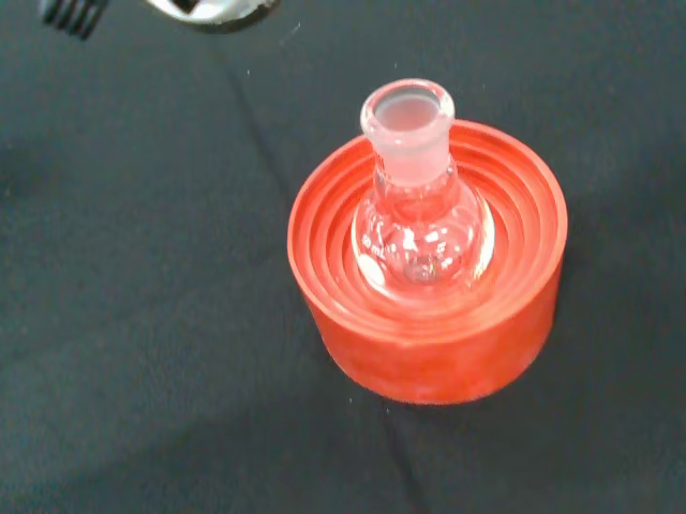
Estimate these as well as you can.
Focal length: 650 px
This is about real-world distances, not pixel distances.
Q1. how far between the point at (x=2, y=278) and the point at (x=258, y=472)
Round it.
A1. Around 0.16 metres, point to point.

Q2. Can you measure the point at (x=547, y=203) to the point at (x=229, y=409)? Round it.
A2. Somewhere around 0.14 metres.

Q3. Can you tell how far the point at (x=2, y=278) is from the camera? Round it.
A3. It's about 0.31 metres away.

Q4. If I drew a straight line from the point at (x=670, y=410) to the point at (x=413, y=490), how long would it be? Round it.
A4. I get 0.09 metres.

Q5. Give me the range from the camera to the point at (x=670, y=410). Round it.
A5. Looks like 0.22 metres.

